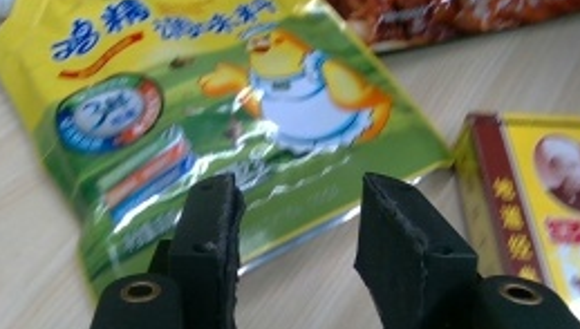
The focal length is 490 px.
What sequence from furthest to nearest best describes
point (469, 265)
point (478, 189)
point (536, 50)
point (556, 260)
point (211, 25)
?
point (536, 50), point (211, 25), point (478, 189), point (556, 260), point (469, 265)

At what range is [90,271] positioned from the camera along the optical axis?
0.155m

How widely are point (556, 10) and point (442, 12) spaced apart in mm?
61

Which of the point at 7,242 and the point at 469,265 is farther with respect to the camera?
the point at 7,242

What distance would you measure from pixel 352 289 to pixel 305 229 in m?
0.027

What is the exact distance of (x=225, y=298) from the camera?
0.245 feet

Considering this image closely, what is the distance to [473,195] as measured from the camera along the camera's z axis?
17.5 centimetres

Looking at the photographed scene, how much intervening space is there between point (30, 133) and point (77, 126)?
2.9 cm

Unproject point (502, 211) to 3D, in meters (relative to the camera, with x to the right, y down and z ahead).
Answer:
(0.068, 0.015, 0.160)

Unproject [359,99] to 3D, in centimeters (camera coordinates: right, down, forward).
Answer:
(2.7, -2.5, 19.2)

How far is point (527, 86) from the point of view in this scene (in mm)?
230

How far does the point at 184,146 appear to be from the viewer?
16.9 centimetres

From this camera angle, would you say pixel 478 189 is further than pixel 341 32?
No

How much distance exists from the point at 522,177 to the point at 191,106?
118 millimetres

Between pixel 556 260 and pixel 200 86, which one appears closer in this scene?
pixel 556 260

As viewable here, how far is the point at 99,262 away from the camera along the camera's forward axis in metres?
0.152

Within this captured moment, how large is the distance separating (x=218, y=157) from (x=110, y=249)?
47 millimetres

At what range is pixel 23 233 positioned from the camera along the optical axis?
0.170 meters

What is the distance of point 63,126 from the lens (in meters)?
0.176

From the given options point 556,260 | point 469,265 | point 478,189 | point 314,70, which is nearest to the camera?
point 469,265

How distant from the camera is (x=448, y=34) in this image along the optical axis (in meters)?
0.239

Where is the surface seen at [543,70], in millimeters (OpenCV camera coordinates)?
(118, -44, 237)

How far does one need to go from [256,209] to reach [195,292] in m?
0.088
